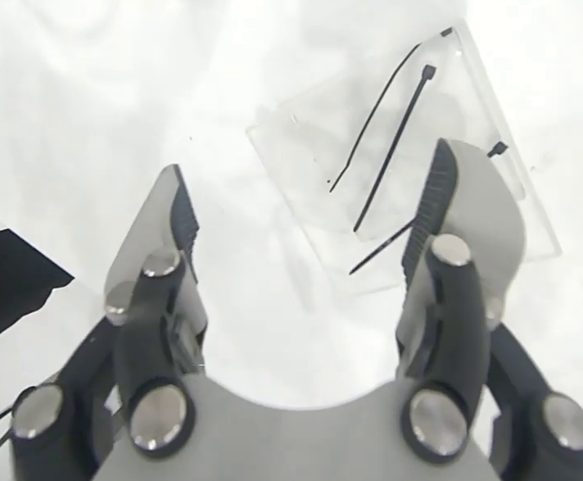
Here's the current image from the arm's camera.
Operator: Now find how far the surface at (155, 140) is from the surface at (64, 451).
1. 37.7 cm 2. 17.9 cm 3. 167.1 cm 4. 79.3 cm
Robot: 2
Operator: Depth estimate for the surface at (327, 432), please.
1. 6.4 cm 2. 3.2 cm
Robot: 1
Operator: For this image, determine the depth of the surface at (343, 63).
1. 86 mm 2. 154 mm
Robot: 2
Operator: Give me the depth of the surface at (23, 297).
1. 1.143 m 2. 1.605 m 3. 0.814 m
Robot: 3
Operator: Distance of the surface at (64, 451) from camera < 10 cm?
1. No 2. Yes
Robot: 2
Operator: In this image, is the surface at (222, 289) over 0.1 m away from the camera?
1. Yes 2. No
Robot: 1
